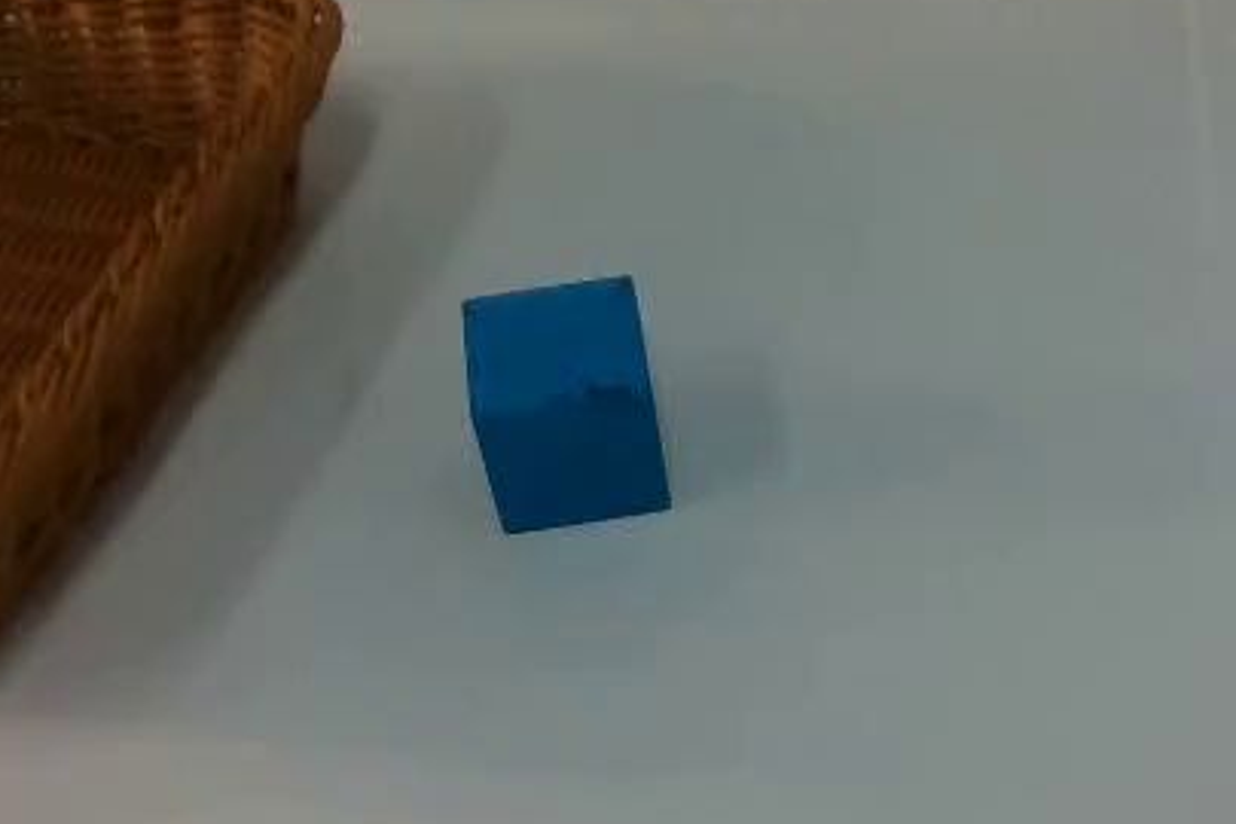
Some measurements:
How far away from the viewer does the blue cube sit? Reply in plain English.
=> The blue cube is at a depth of 51 cm.
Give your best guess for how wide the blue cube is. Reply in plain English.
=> The physical width of the blue cube comes out to 5 cm.
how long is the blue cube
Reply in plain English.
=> The object referred to as the blue cube is roughly 7 cm long.
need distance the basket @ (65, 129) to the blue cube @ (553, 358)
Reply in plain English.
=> The real-world distance between the basket @ (65, 129) and the blue cube @ (553, 358) is approximately 26 cm.
